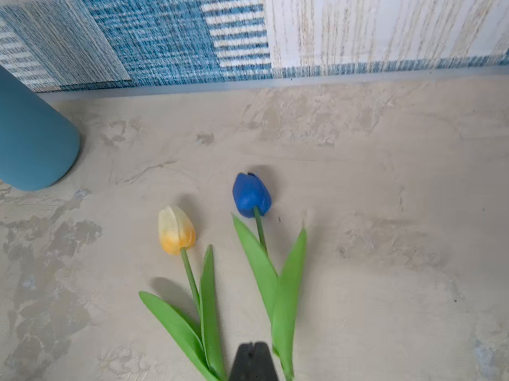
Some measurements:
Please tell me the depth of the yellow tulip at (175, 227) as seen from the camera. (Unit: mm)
254 mm.
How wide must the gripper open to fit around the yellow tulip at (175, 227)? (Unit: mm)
31 mm.
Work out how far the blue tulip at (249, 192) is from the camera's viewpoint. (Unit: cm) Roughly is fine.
26 cm.
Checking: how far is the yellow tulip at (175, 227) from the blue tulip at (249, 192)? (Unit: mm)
74 mm.
